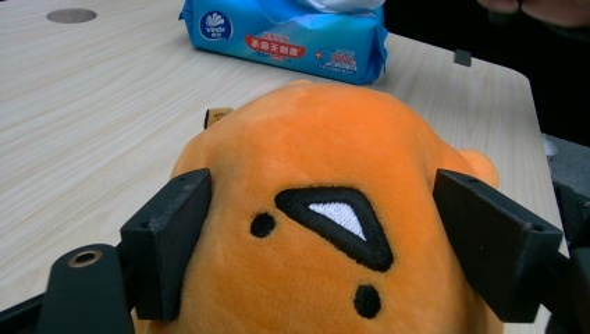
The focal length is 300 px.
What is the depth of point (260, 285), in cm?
7.0
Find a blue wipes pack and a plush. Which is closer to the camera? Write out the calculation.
Blue wipes pack: at (276, 32), depth ≈ 28.7 cm
Plush: at (324, 258), depth ≈ 7.1 cm
Comparison: 7.1 < 28.7
Closer to the camera: plush
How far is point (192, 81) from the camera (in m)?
0.279
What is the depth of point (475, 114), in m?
0.299
